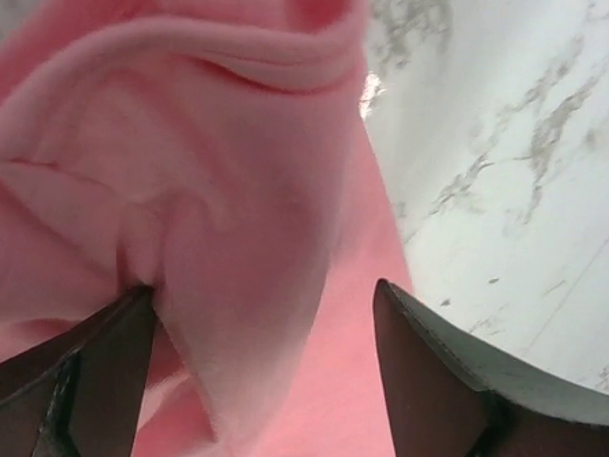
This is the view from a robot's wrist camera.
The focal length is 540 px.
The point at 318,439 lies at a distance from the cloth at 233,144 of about 132 millimeters.
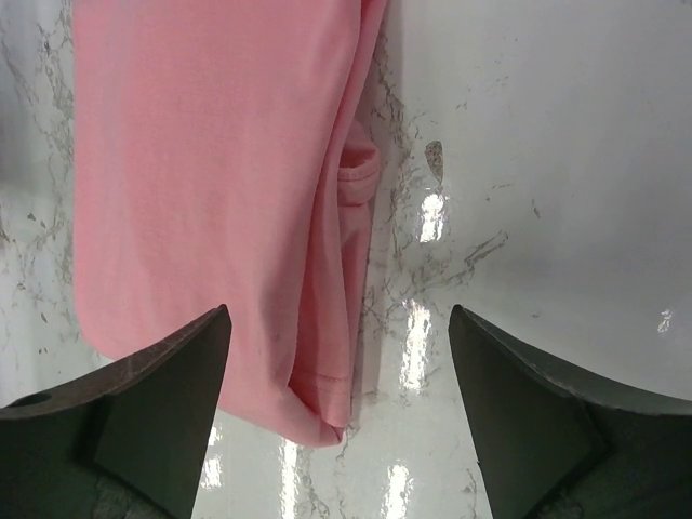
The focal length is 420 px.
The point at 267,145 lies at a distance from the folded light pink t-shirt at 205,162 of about 37 millimeters.
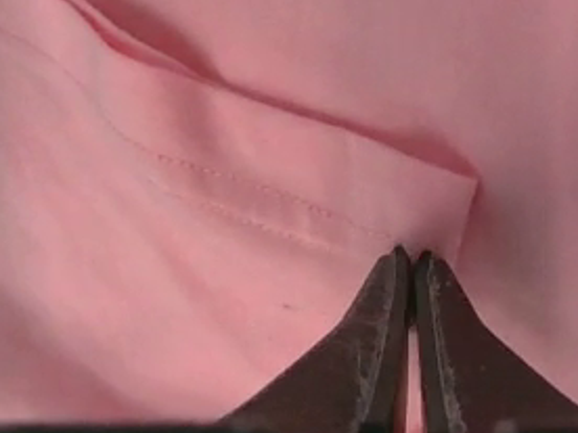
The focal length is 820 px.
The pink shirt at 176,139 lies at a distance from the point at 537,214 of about 75 millimeters.
